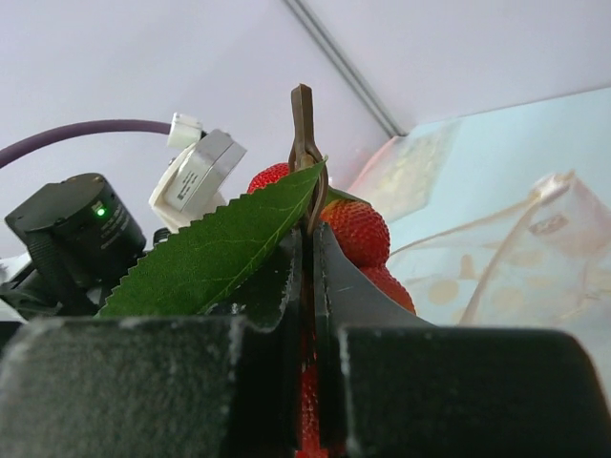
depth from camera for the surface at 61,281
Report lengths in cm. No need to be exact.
roughly 22 cm
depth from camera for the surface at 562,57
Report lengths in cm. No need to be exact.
roughly 52 cm
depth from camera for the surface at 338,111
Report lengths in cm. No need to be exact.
roughly 93 cm
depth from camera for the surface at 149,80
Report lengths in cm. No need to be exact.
roughly 77 cm
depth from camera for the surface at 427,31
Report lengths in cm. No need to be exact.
roughly 62 cm
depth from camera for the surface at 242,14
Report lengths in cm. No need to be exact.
roughly 85 cm
